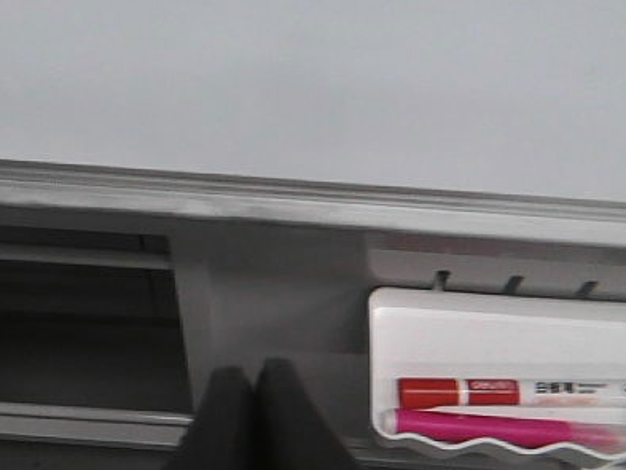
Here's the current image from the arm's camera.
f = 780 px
the spot at pixel (585, 437) camera range: 43 cm
farther from viewpoint the spot at pixel (239, 94) vs the spot at pixel (102, 464): The spot at pixel (102, 464)
3D dist the spot at pixel (182, 206) to the spot at pixel (348, 230): 7 cm
the spot at pixel (230, 458) → the spot at pixel (585, 437) length: 38 cm
